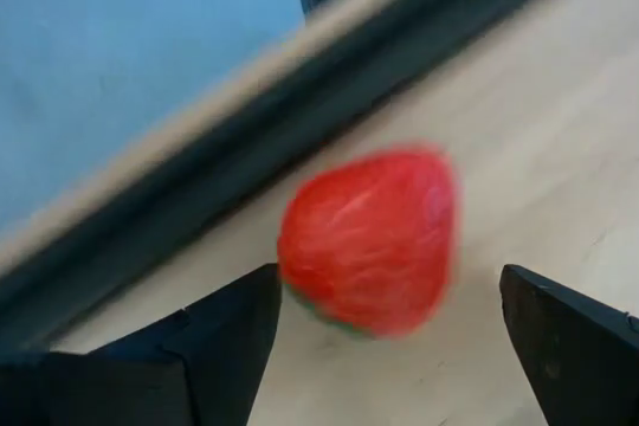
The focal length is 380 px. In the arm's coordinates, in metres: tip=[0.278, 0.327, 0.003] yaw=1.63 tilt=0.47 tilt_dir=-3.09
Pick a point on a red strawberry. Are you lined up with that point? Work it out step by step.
Red strawberry: pixel (367, 238)
Going straight down, the gripper lands at: (391, 283)
Gap right in the image ≈ -0.007 m
Gap up in the image ≈ 0.012 m
Image right, in the arm's axes = (cos(yaw), sin(yaw)) = (cos(1.63), sin(1.63)) = (-0.059, 0.998)
Image up, in the arm's axes = (-sin(yaw), cos(yaw)) = (-0.998, -0.059)
Move = gap right * image right + gap up * image up = -0.007 * (-0.059, 0.998) + 0.012 * (-0.998, -0.059) = (-0.012, -0.008) m
New position = tip + move = (0.278, 0.327) + (-0.012, -0.008) = (0.266, 0.319) m
Length of the move = sqrt((-0.012)^2 + (-0.008)^2) = 0.014 m
Lined up (within 0.02 m)? 0.014 < 0.02, so yes
